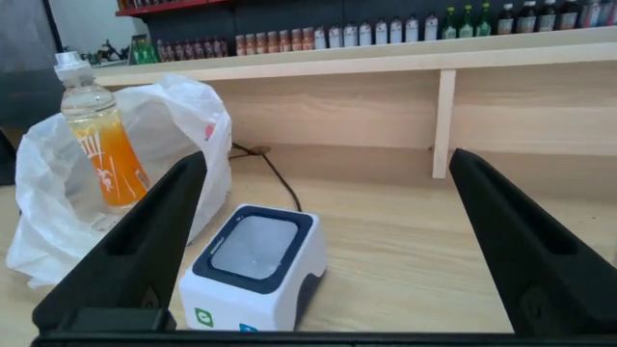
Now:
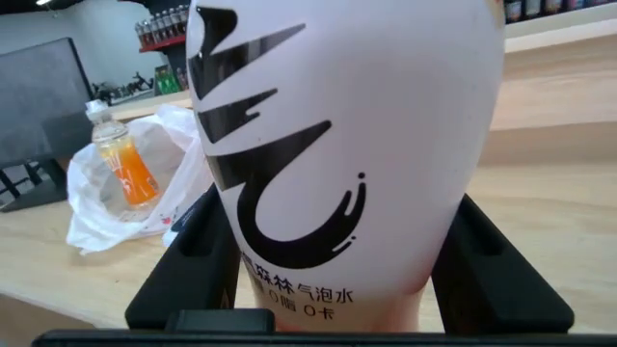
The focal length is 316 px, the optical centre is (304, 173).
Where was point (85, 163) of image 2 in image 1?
[45, 141]
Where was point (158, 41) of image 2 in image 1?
[139, 6]
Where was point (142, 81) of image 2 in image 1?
[112, 50]
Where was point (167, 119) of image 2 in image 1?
[174, 92]
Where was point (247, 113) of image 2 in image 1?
out of view
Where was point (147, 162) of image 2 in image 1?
[135, 147]
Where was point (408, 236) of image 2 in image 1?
out of view
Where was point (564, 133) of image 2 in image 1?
out of view
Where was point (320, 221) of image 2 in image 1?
out of view
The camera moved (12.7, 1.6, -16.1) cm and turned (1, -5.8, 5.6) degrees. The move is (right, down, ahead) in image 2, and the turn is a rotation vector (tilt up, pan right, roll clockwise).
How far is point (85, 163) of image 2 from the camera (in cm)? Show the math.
Same point in image 1: (45, 141)
Lens distortion: small
With the camera's turn undone = (45, 141) rotated by (-1, 5.8, -5.6) degrees = (93, 171)
Parallax in x = 93 − 85 = 8 px, too small to triangulate
Depth ≈ 66.0 cm
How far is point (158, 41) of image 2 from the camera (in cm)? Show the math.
Same point in image 1: (139, 6)
Lens distortion: small
With the camera's turn undone = (139, 6) rotated by (-1, 5.8, -5.6) degrees = (165, 35)
Parallax in x = 165 − 158 = 7 px, too small to triangulate
Depth ≈ 218.5 cm
